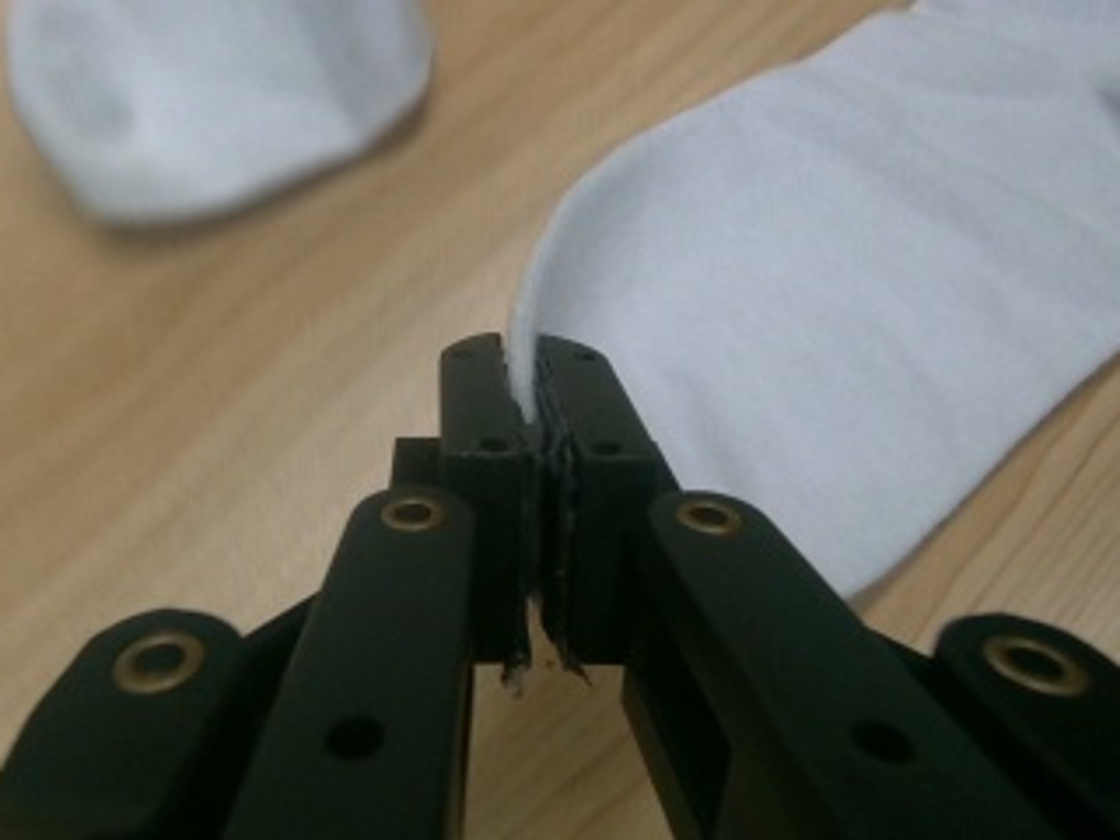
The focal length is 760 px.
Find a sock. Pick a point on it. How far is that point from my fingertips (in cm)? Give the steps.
Where the fingertips would meet: pixel (499, 387), depth ≈ 10.8 cm
Sock: pixel (855, 260), depth ≈ 15.1 cm
Forward = object depth - fingertip depth = 15.1 - 10.8 = 4.3 cm
Right of the fingertips ≈ 7.3 cm
Down from the fingertips ≈ -2.7 cm
Total distance = √(forward² + right² + down²) = √(4.3² + 7.3² + (-2.7)²) = 8.9 cm
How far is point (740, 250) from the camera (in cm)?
15.1
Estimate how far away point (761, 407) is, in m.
0.14
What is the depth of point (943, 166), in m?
0.16
